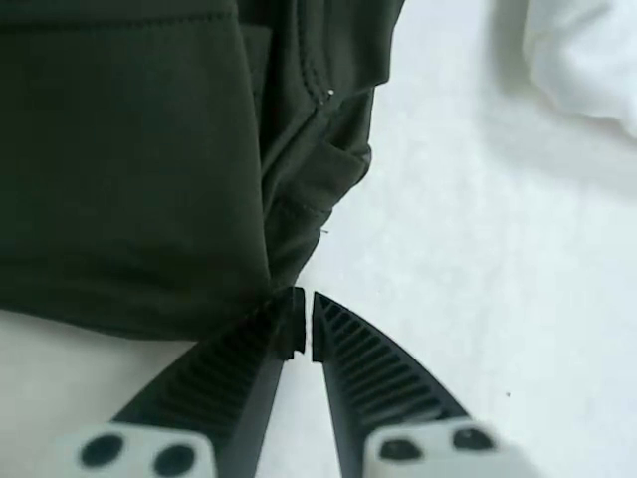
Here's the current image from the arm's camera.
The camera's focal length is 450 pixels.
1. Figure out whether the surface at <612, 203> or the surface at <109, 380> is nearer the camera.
the surface at <109, 380>
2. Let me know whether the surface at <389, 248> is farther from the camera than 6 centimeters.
yes
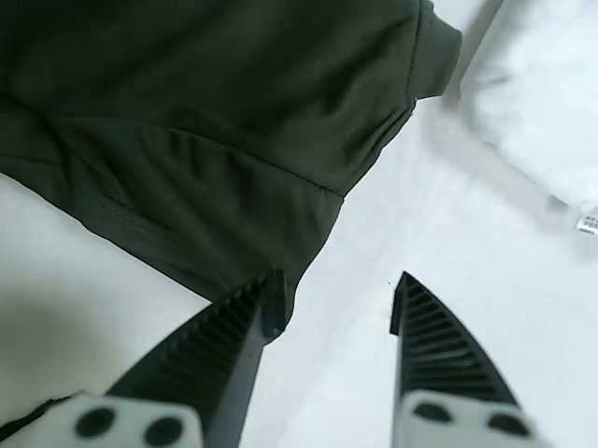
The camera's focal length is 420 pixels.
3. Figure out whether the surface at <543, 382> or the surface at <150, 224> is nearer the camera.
the surface at <150, 224>
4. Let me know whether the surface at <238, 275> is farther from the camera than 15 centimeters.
yes
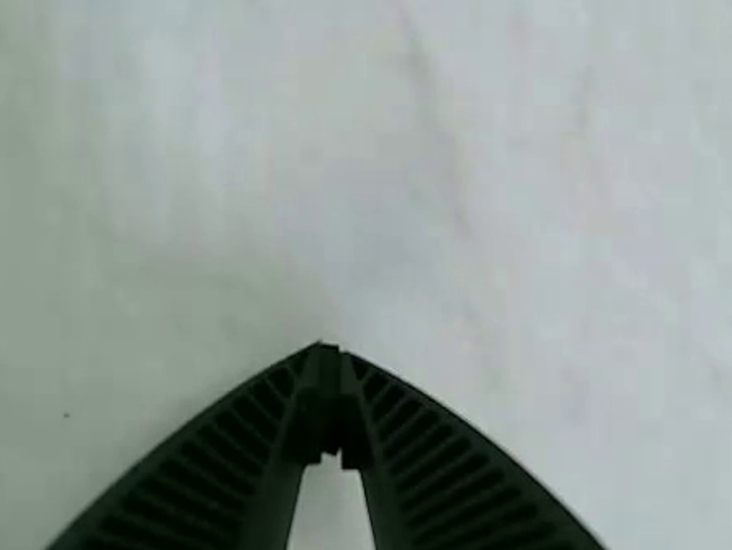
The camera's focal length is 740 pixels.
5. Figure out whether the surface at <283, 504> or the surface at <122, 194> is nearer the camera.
the surface at <283, 504>
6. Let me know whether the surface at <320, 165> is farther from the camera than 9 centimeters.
yes
